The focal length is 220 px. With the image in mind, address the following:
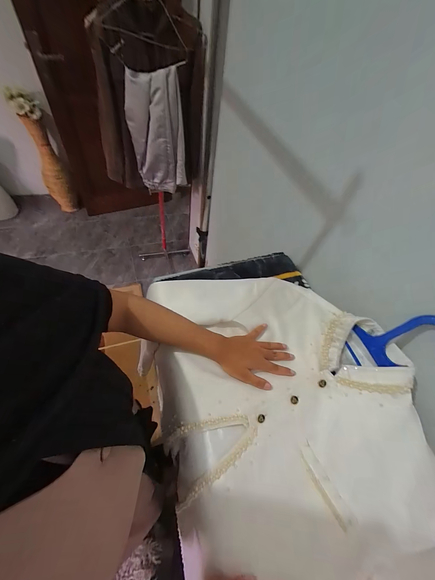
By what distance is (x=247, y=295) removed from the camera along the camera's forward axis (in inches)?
19.87

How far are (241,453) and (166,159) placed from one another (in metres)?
1.20

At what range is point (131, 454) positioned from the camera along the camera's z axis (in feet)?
0.79

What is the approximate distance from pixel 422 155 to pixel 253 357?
461mm

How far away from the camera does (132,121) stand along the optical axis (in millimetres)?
975

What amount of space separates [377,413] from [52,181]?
2.35 metres

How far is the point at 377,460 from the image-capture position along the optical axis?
0.33 metres

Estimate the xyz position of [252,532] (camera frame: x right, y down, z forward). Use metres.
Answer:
(0.050, 0.348, 0.301)

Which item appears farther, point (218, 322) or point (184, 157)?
point (184, 157)

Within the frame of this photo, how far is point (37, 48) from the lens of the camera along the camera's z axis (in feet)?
3.84

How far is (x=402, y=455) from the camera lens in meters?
0.33

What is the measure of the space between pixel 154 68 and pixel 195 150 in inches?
12.02

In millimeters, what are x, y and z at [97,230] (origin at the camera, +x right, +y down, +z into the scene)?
(-1080, -521, 2029)

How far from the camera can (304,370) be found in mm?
438

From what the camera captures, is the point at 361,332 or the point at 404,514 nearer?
the point at 404,514

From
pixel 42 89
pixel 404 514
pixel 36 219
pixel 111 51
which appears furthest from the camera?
pixel 36 219

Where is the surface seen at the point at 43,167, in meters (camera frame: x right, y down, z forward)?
(-1.299, -0.900, 1.696)

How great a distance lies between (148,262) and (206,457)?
1.66m

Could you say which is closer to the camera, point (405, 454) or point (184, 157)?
point (405, 454)

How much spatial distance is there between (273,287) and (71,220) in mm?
2135

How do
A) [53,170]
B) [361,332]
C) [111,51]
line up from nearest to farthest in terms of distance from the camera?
[361,332], [111,51], [53,170]

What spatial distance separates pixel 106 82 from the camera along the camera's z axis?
914mm

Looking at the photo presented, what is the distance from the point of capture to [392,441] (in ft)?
1.12
